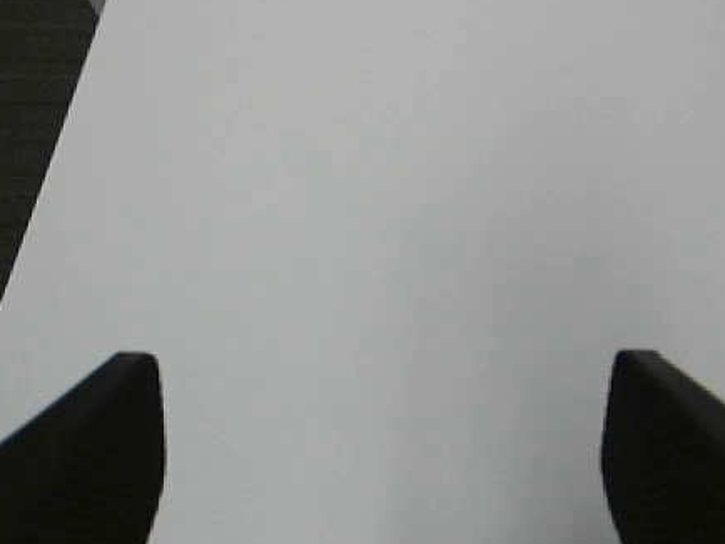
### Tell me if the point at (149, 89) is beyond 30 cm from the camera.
Yes.

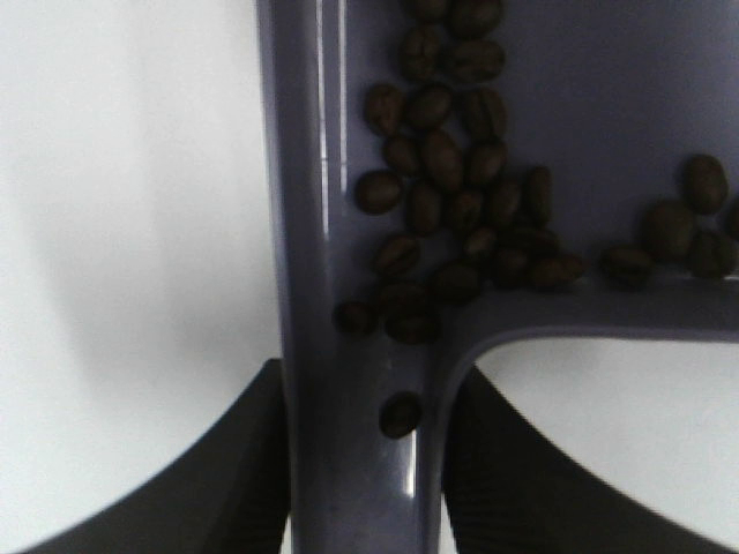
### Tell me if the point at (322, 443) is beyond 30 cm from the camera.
No.

